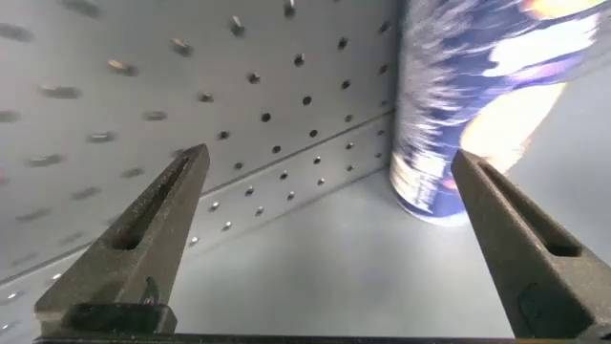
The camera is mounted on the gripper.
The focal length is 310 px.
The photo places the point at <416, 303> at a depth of 187 mm.
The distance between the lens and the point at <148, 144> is 147 mm.
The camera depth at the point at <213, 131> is 158 mm.
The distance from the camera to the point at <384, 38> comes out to 166 mm.
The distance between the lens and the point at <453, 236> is 212 mm.
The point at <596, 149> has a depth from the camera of 248 mm.
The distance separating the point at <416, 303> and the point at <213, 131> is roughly 154 mm.
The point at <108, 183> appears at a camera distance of 151 mm.
